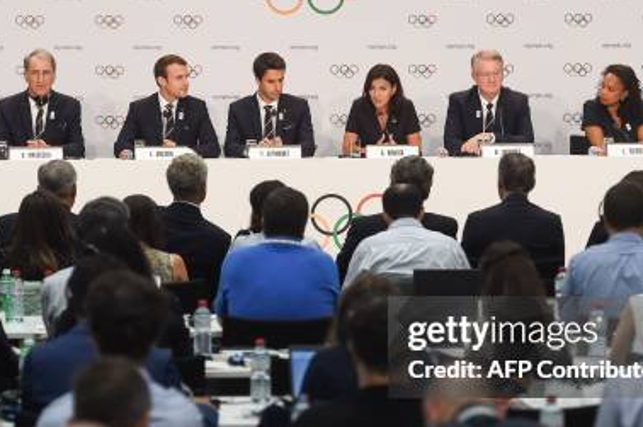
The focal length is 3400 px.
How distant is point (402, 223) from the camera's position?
16582mm

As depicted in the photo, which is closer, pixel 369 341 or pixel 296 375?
pixel 369 341

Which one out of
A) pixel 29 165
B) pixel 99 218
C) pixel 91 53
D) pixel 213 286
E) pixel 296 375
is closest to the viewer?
pixel 296 375

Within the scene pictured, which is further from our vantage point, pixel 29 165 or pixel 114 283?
pixel 29 165

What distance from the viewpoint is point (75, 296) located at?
1175 cm

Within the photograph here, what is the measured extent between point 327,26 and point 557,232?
9208 mm

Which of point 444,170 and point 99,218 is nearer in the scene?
point 99,218

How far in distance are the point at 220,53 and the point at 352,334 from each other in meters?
18.1

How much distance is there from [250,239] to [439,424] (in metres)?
9.24

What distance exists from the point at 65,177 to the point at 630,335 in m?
5.84

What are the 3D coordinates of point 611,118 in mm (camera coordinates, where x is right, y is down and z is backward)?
(2071, -680, -24303)

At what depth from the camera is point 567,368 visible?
1374 cm

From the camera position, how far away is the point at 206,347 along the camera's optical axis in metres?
15.4

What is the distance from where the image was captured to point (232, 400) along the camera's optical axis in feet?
43.6

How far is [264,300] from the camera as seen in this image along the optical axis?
1536 centimetres

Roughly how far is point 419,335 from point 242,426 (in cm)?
72

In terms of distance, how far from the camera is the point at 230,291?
1564 cm

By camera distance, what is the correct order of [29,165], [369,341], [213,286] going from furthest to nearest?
[29,165] → [213,286] → [369,341]

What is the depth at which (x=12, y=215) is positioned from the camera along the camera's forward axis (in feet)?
63.3

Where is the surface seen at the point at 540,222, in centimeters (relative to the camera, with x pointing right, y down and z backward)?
(117, 5, -1828)

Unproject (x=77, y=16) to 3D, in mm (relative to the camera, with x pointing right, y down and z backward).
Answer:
(-1943, -1571, -27057)

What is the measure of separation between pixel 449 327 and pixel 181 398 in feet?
15.2

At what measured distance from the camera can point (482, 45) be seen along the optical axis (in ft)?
90.3
